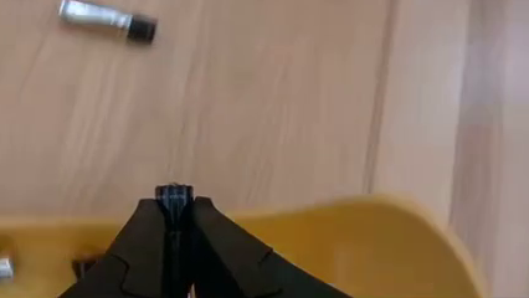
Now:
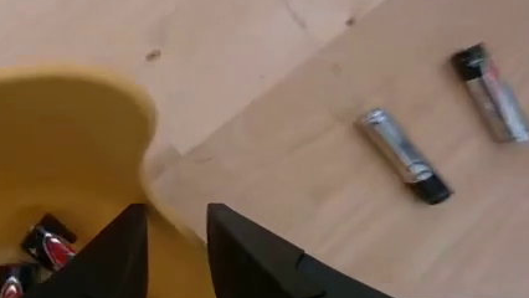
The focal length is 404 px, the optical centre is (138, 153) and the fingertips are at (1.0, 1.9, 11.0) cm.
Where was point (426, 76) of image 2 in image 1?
out of view
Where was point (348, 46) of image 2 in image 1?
out of view
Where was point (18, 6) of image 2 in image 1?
out of view
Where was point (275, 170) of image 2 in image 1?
[24, 99]
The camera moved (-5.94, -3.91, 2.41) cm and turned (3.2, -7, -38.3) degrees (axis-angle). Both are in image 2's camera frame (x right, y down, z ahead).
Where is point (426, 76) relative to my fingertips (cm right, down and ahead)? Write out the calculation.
Same point in image 1: out of view, so can't triangulate
Depth ≈ 16.3 cm
Right of the camera ≈ 11.8 cm
Down from the camera ≈ -3.2 cm
From the fingertips = (right, down, depth) − fingertips = (11.8, -3.2, 16.3) − (1.0, 1.9, 11.0) = (10.8, -5.1, 5.3) cm
Would the fingertips close on that exact spot? no
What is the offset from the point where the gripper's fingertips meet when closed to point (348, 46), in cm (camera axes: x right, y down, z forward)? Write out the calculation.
Same point in image 1: out of view, so can't triangulate
Depth ≈ 16.0 cm
Right of the camera = (x − centre x) × depth / focal length = (348 − 138) × 16.0 / 404 = 8.3 cm
Down from the camera = (y − centre y) × depth / focal length = (46 − 153) × 16.0 / 404 = -4.2 cm
From the fingertips = (right, down, depth) − fingertips = (8.3, -4.2, 16.0) − (1.0, 1.9, 11.0) = (7.3, -6.1, 5.0) cm
Would the fingertips close on that exact spot? no
